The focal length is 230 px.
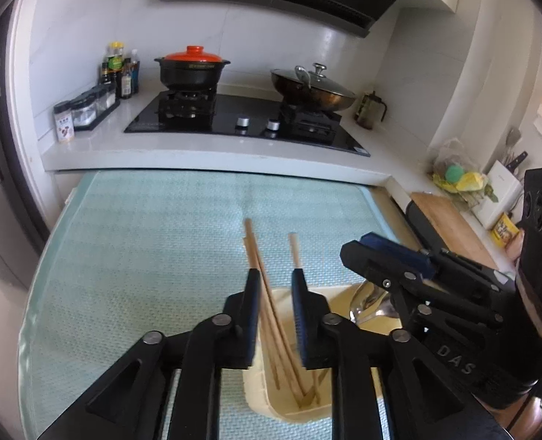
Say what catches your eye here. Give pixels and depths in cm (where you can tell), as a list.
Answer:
- cutting board [452,224]: 47.8 cm
- cream holder [272,401]
- orange-lidded pot [193,70]: 52.7 cm
- wok [312,88]: 57.6 cm
- green mat [147,239]: 35.1 cm
- black stove [246,118]: 58.3 cm

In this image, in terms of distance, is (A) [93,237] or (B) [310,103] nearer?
(A) [93,237]

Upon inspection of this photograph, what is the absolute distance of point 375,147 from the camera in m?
0.787

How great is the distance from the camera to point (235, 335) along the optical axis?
7.7cm

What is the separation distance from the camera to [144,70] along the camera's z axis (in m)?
0.710

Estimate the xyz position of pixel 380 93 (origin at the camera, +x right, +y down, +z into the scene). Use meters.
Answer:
(0.539, -0.623, 0.897)

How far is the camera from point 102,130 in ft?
1.559

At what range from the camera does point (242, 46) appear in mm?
749

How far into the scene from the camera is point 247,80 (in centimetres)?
86.8

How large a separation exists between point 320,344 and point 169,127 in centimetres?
61.5

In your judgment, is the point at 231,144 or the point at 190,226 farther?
the point at 231,144

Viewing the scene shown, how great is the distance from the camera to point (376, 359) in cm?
6.5

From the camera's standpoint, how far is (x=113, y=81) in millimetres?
595

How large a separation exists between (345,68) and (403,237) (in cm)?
85.3

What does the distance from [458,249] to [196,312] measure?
0.576m

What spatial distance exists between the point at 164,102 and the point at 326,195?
0.557 meters

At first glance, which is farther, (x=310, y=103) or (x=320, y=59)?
(x=320, y=59)

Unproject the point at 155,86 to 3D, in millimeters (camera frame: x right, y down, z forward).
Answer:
(-513, -587, 780)
